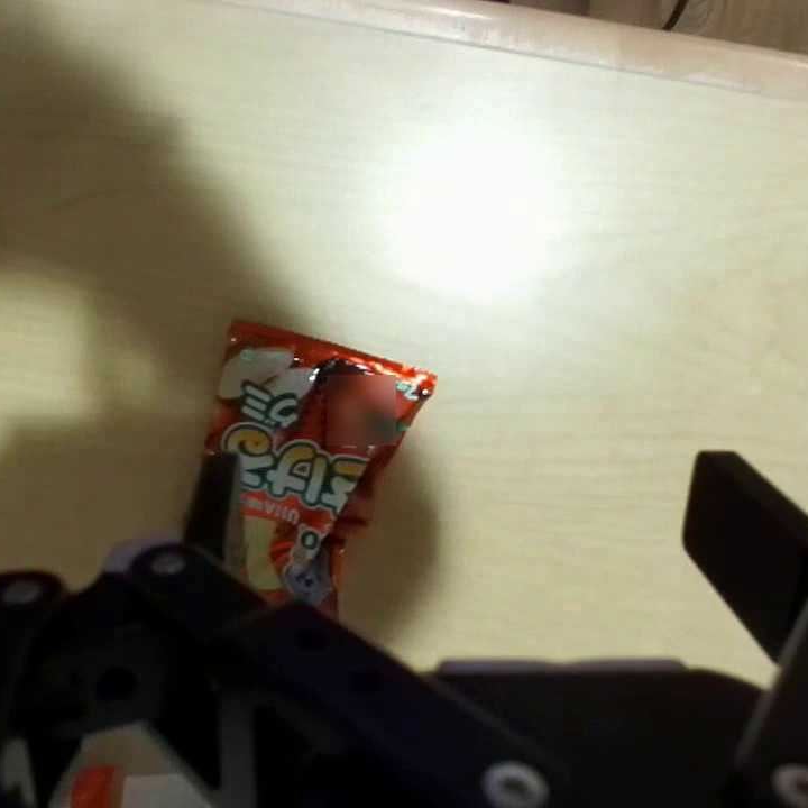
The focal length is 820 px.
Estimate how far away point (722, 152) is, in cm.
38.6
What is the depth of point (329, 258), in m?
0.398
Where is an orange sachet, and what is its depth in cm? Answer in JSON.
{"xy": [302, 473], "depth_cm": 40.2}
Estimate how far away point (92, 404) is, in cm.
41.1
